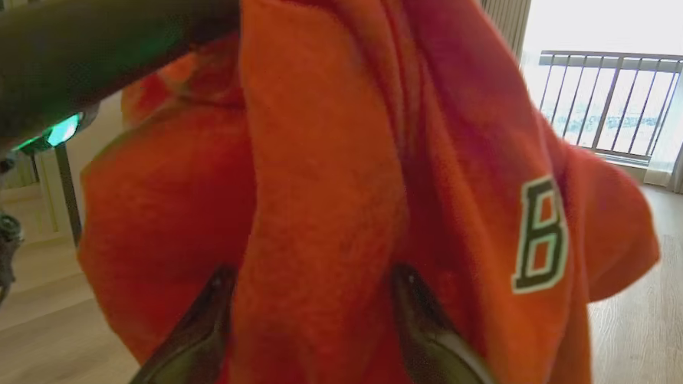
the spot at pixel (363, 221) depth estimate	0.093 m
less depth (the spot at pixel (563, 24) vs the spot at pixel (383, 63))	the spot at pixel (383, 63)
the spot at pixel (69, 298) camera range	0.988 m
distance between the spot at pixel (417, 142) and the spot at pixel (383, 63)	0.022 m
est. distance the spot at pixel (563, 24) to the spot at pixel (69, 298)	3.731 m
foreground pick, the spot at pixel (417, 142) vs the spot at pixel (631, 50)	the spot at pixel (417, 142)
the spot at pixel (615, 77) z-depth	3.062 m
